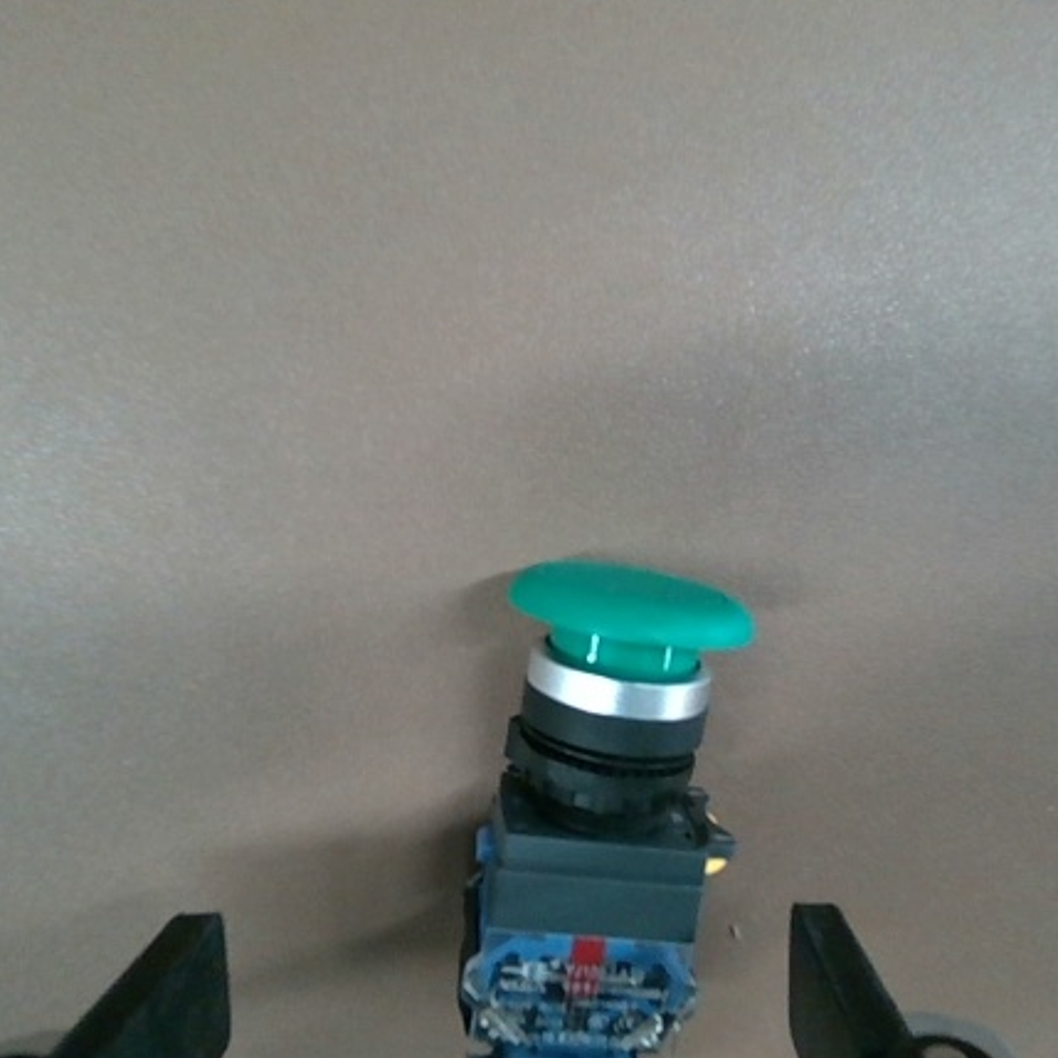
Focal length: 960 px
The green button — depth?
14.1 cm.

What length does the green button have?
3.6 cm.

